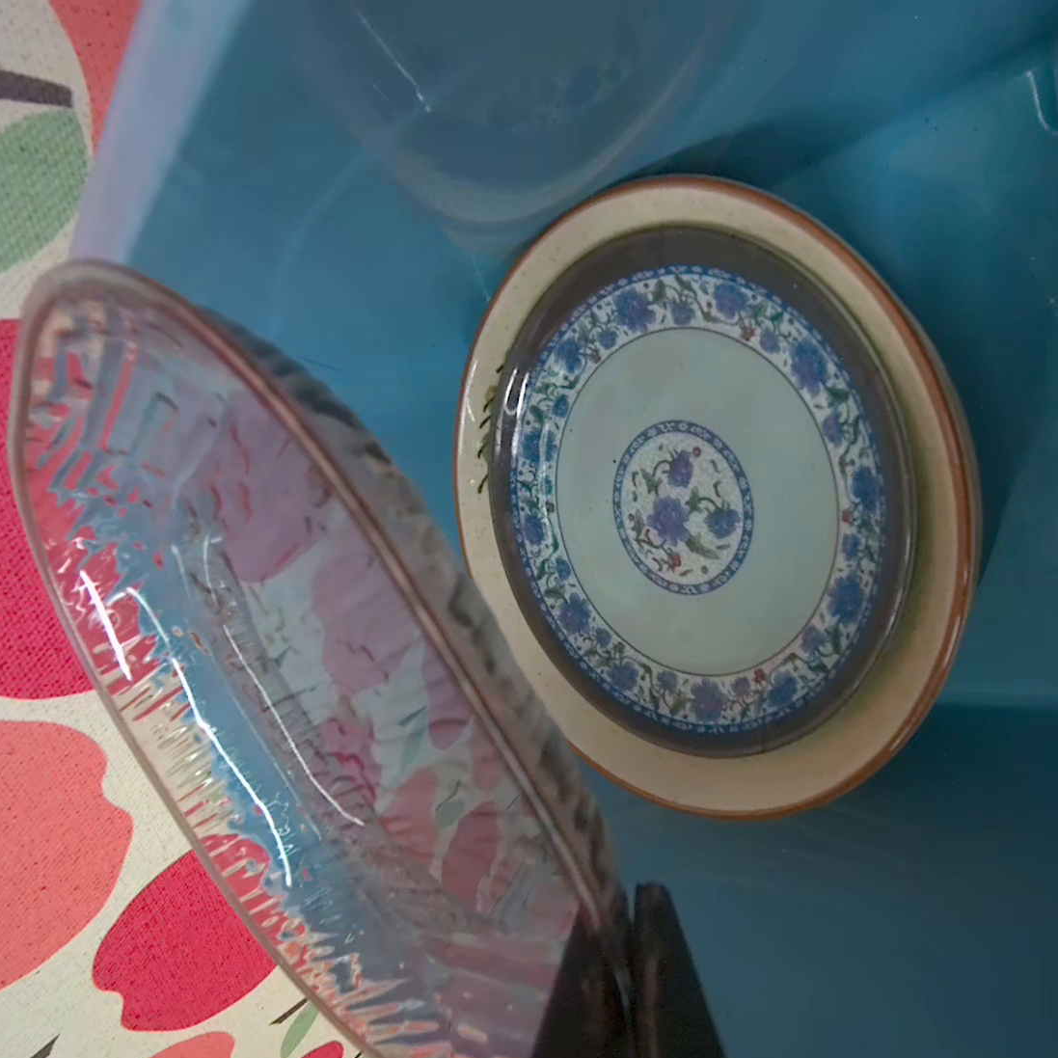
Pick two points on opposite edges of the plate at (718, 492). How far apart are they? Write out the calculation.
True size: about 17.1 cm
Edge pixels: (575, 210), (863, 777)
Apparent size = sqrt((863 - 575)^2 + (777 - 210)^2) = 636 px
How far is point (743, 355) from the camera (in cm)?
19.0
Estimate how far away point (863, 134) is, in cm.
19.7
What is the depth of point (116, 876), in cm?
41.6
